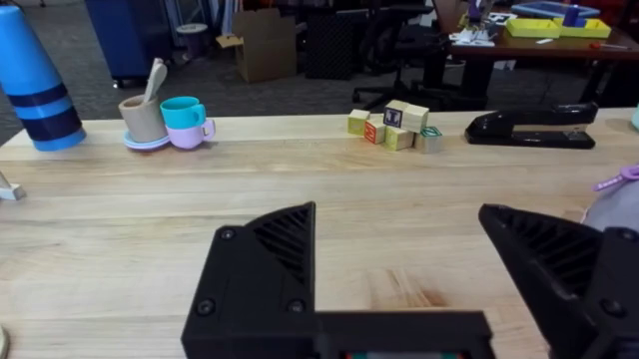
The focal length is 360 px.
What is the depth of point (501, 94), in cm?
284.8
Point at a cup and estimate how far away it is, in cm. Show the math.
Pixel: (141, 114)
Endpoints: (135, 96), (150, 141)
Size in the image = sqrt((150 - 135)^2 + (141 - 96)^2) = 47 px
Physical size ≈ 7.7 cm
Distance = focal length * physical size / size in the image = 360 * 7.7 / 47 = 59.0 cm
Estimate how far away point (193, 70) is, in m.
3.48
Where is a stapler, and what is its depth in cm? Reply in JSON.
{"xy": [551, 128], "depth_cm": 55.2}
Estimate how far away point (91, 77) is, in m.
3.39
